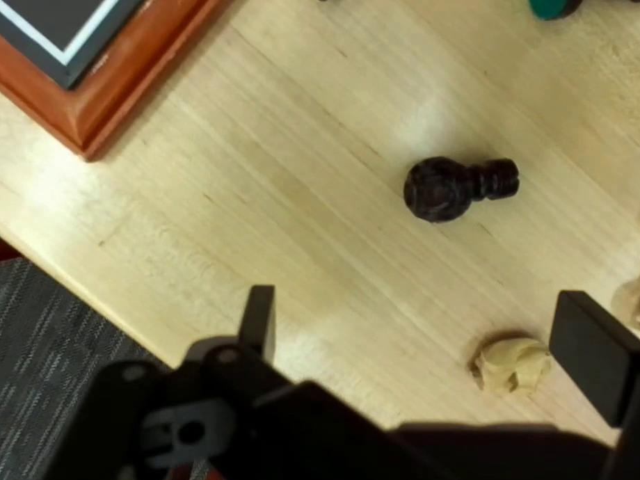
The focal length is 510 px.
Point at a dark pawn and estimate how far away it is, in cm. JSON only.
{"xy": [444, 183], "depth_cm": 19.6}
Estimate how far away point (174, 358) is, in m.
0.231
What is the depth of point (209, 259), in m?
0.223
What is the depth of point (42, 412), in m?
1.264
